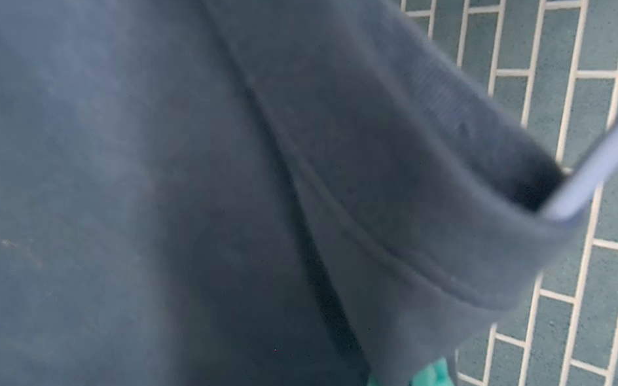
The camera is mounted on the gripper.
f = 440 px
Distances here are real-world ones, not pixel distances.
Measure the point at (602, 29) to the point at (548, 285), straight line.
about 24.8 centimetres
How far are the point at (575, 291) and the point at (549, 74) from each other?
about 21.4 centimetres
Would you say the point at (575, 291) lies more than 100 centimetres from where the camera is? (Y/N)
N
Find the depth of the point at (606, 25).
about 41.1 centimetres
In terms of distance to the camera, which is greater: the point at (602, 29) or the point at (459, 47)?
the point at (459, 47)
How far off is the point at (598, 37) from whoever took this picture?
about 41.6 centimetres
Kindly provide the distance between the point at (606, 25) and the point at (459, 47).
about 14.7 centimetres
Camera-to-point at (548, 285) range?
about 46.0 centimetres
